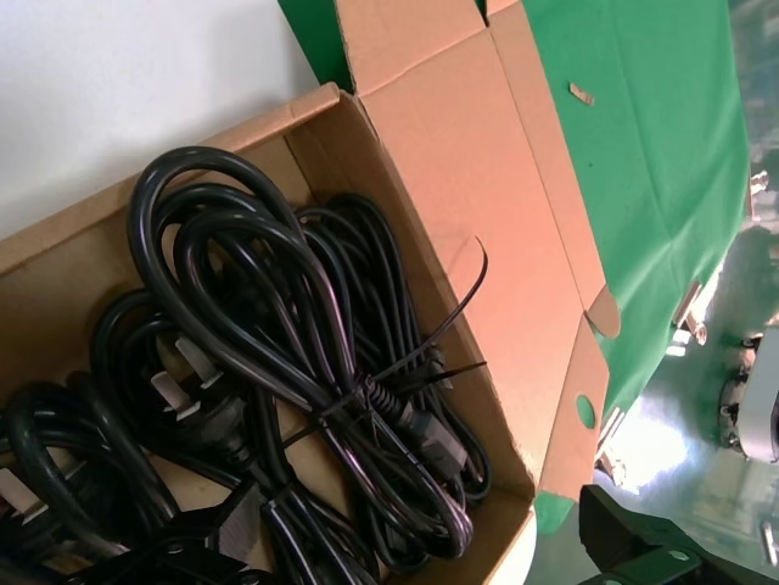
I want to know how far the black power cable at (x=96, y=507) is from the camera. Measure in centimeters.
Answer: 15.5 centimetres
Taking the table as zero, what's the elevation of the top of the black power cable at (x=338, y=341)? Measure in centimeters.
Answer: 7.7 centimetres
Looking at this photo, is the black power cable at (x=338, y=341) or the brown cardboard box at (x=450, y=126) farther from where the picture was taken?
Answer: the brown cardboard box
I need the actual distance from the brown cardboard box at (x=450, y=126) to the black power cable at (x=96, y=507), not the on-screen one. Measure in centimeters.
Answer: 22.4 centimetres
